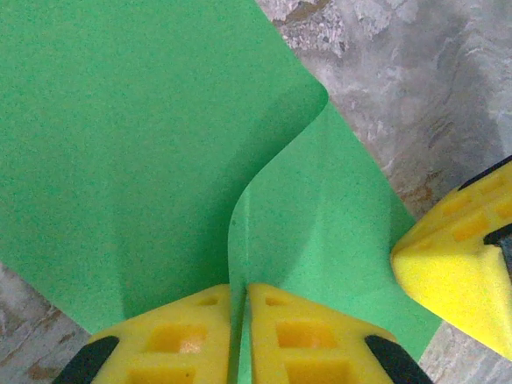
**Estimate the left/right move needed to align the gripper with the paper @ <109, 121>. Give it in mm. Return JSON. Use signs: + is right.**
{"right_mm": -33}

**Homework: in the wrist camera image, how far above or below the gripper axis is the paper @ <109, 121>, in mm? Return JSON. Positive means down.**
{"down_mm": -47}

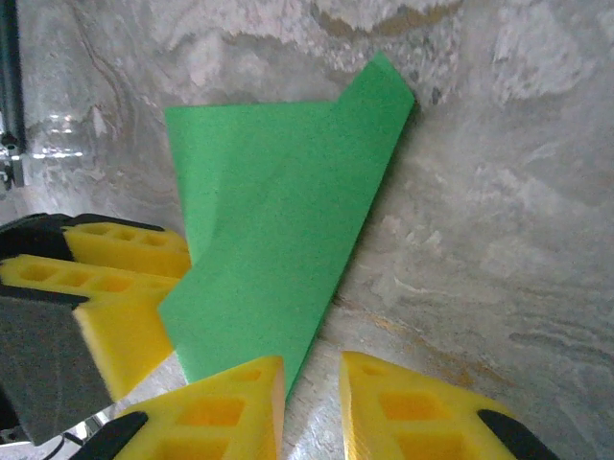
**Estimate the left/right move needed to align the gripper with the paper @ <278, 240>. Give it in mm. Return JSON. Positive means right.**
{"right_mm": -10}

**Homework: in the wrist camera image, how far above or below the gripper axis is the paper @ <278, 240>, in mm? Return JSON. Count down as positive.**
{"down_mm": -22}

